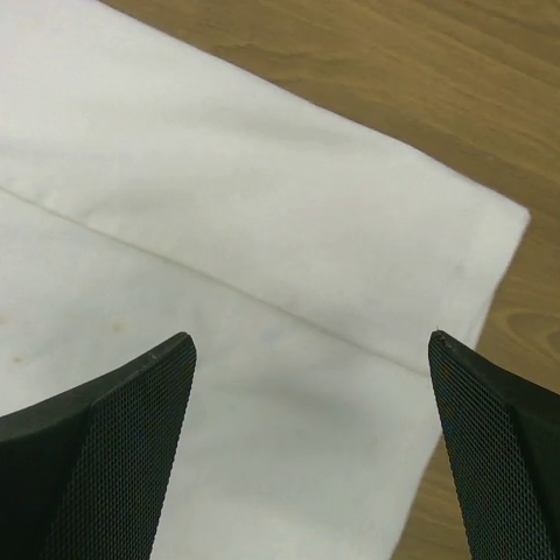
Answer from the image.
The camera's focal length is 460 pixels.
What lateral offset do the fingertips have to make up to be aligned with the white cloth seen at x=146, y=193 in inches? Just the number. Use signs: + is right.
-3.0
How far should the end effector advance along its axis to be level with the white cloth seen at x=146, y=193 in inches? Just the number.
3.4
